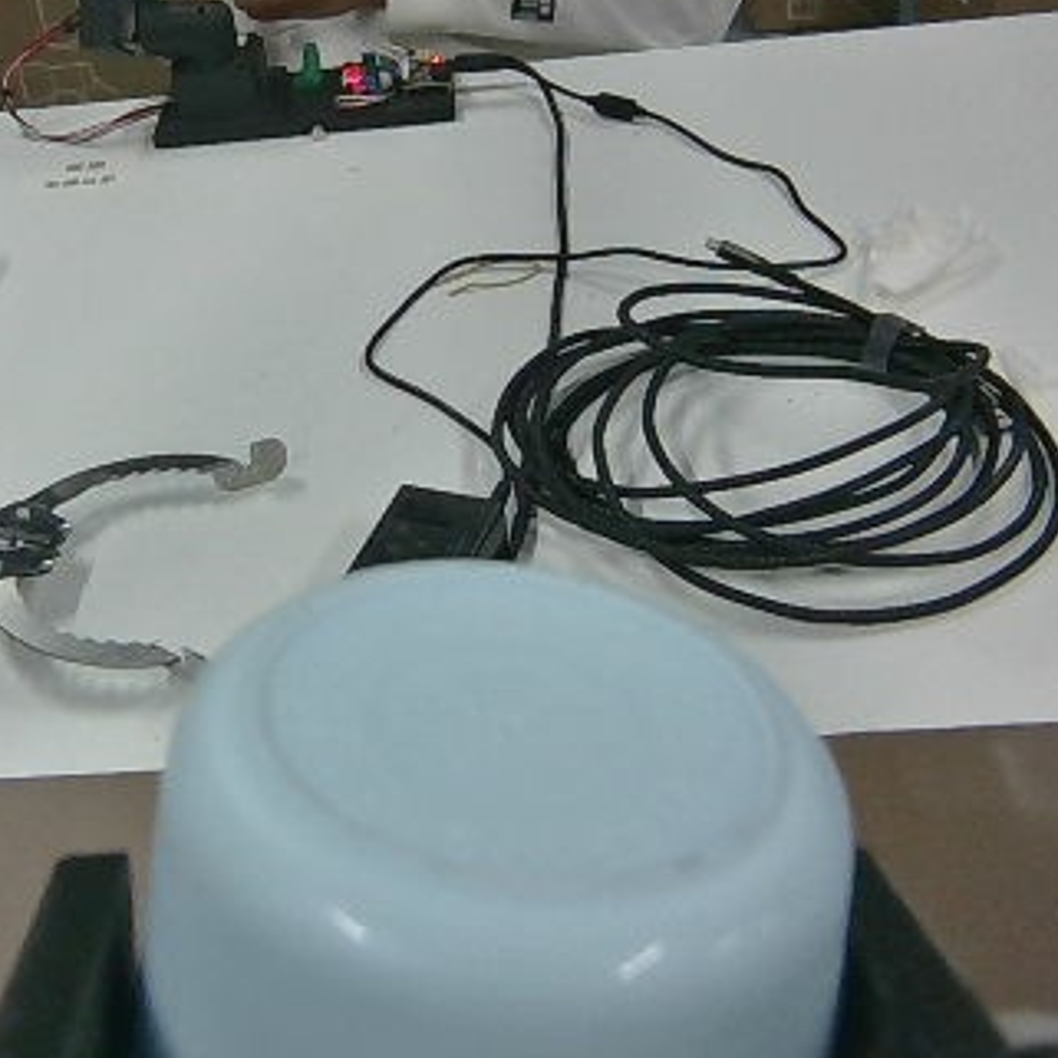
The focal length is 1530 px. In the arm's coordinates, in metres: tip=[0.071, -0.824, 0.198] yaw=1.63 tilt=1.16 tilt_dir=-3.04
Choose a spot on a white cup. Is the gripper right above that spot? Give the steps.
White cup: at (505, 868)
Spot straight below the gripper: (459, 924)
Offset right in the picture ≈ 0.005 m
Offset up in the picture ≈ -0.032 m (measured parallel to the ground, though from here the point appears above the landing spot)
Picture right, in the arm's axes = (cos(yaw), sin(yaw)) = (cos(1.63), sin(1.63)) = (-0.059, 0.998)
Picture up, in the arm's axes = (-sin(yaw), cos(yaw)) = (-0.998, -0.059)
Move = offset right × picture right + offset up × picture up = 0.005 × (-0.059, 0.998) + (-0.032) × (-0.998, -0.059) = (0.032, 0.007) m
Goal = tip + move = (0.071, -0.824) + (0.032, 0.007) = (0.103, -0.817) m
Distance to move = √(0.032² + 0.007²) = 0.033 m
Lined up (within 0.02 m)? 0.033 ≥ 0.02, so no
